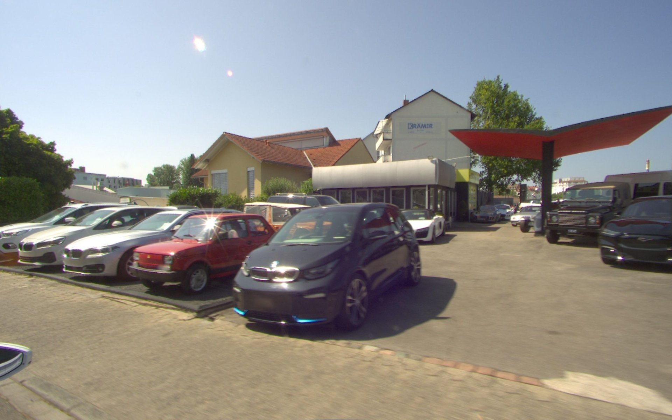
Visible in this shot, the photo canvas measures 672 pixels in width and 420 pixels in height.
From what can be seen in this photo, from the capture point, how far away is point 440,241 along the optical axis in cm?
1355

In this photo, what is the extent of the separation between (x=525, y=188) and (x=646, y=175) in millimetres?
28367

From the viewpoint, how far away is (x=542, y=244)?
39.9 feet

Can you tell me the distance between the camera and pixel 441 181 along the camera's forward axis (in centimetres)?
1764

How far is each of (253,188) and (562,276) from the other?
21864 millimetres

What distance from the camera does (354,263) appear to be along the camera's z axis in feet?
14.4

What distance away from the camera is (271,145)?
96.9 feet

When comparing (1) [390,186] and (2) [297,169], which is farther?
(2) [297,169]

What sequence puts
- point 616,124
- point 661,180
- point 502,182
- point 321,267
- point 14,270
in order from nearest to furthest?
point 321,267 → point 14,270 → point 616,124 → point 661,180 → point 502,182

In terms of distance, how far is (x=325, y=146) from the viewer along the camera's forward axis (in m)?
33.6

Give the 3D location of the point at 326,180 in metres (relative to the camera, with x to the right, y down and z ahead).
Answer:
(-0.59, -2.06, 20.68)

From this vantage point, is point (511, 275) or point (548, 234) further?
point (548, 234)

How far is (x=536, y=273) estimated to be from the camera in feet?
24.8

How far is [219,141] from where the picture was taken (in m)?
26.5

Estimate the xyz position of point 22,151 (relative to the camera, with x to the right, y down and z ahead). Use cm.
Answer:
(-1356, -270, 1483)

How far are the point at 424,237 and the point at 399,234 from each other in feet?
22.9

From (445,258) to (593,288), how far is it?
12.9 ft

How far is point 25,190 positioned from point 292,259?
1512 centimetres

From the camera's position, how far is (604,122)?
1147cm

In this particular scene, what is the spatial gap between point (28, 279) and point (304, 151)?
28175mm

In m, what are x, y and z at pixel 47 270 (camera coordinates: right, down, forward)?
(-7.13, 1.28, 8.49)

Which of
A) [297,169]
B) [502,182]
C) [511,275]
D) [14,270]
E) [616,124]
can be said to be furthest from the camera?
[502,182]

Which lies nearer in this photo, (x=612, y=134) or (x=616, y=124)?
(x=616, y=124)
